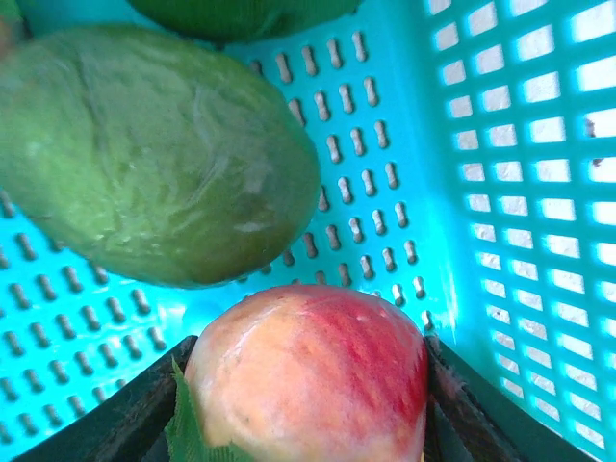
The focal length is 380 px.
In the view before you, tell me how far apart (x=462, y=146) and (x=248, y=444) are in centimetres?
10.7

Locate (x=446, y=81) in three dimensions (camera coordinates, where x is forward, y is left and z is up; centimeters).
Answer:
(12.0, -4.5, 4.7)

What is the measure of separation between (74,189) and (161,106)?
0.076ft

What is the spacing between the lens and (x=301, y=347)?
0.218 ft

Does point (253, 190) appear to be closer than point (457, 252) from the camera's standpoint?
Yes

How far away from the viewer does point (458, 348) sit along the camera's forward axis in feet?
0.498

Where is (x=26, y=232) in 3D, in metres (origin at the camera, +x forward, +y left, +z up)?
(0.124, 0.092, -0.001)

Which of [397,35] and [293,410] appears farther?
[397,35]

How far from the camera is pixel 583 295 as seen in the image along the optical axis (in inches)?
4.02

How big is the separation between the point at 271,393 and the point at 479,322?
0.109m

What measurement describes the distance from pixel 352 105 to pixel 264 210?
0.066 metres

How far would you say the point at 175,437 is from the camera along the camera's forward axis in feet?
0.233

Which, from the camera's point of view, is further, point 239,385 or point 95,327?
point 95,327

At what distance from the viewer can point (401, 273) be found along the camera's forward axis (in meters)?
0.144

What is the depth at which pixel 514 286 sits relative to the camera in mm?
124

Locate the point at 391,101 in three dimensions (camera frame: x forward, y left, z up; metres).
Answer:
(0.131, -0.030, 0.044)

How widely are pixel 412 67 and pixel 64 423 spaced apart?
0.179 m

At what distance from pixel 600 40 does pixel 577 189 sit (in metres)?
0.033

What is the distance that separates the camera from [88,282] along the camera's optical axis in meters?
0.130

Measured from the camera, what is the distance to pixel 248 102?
0.081 metres

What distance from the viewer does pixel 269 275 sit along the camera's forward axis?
138mm
